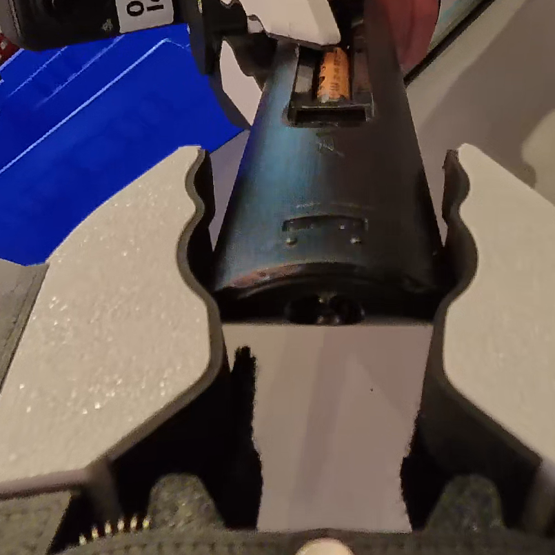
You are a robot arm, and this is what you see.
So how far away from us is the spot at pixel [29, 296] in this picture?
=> 8.9 cm
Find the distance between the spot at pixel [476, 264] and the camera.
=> 8.9 cm
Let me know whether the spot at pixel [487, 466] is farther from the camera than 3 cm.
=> Yes
